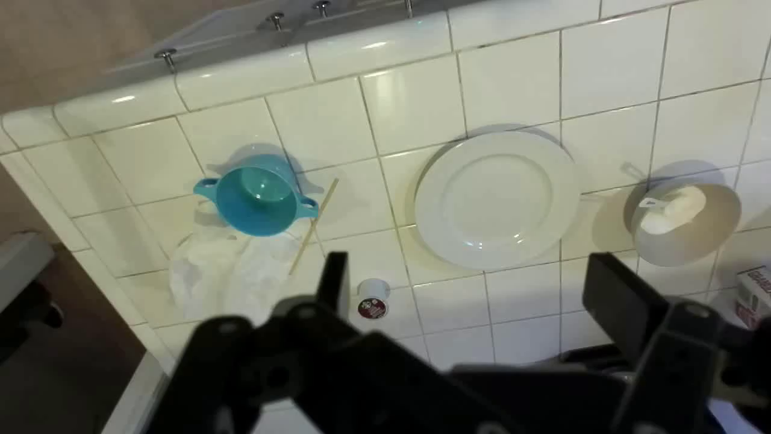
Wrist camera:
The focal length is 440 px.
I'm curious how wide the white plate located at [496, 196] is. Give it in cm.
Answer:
21 centimeters
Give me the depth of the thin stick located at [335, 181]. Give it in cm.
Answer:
58 centimeters
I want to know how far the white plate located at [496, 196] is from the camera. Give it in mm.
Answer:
582 millimeters
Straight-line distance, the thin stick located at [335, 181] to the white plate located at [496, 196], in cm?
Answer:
21 centimeters
